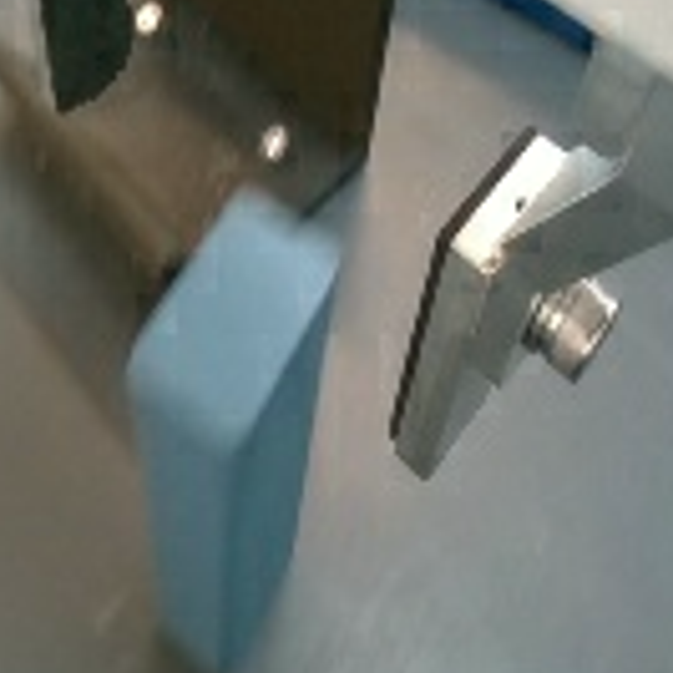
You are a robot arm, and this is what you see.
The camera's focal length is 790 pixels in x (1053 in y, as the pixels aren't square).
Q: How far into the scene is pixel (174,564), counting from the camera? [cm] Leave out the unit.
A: 18.8
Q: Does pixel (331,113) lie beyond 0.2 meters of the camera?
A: yes
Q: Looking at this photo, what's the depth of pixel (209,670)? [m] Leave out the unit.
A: 0.221
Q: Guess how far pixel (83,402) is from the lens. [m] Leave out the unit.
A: 0.255
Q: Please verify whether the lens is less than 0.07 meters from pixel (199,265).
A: no
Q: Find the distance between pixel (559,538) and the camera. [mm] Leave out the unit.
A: 256
